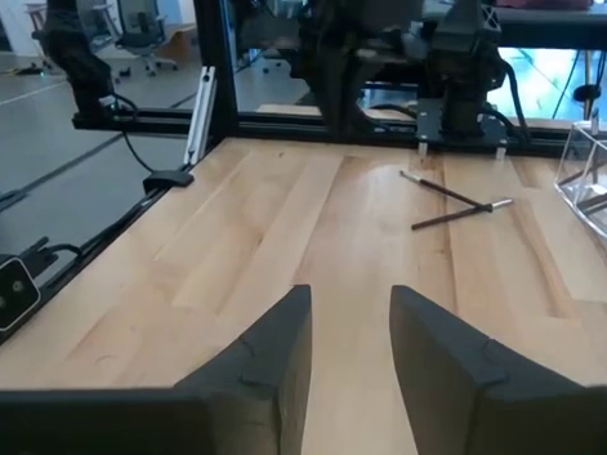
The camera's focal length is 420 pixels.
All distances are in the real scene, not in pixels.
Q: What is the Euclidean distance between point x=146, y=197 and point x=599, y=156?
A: Approximately 50.1 cm
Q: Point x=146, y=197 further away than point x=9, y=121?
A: No
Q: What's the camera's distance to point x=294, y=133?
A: Approximately 65.2 cm
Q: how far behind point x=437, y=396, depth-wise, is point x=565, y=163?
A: Approximately 44.0 cm
